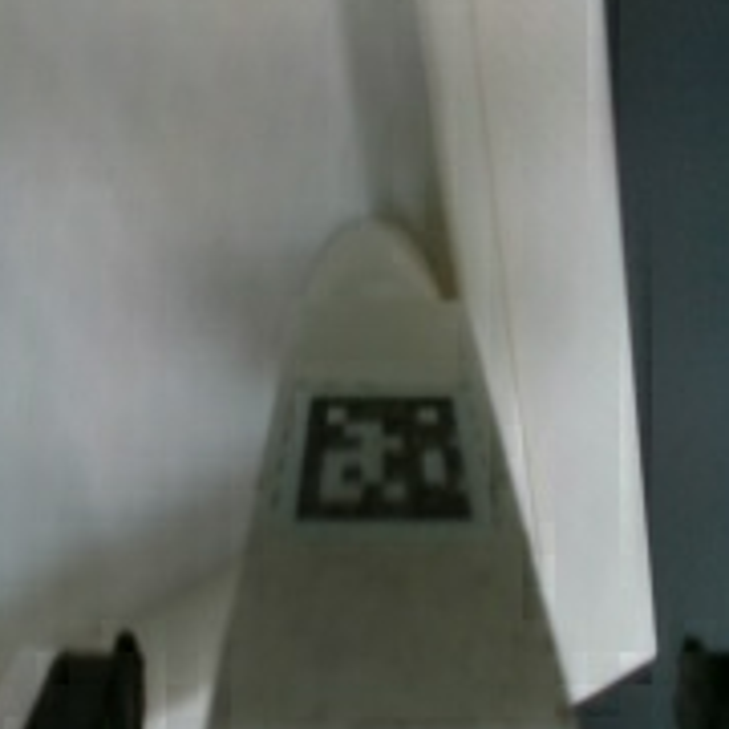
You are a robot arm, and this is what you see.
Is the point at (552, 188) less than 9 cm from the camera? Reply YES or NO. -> NO
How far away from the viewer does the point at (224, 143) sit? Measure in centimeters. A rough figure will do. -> 13 cm
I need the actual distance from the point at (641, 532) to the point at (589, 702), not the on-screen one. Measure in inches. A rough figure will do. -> 2 in
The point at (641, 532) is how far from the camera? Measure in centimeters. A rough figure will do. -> 12 cm
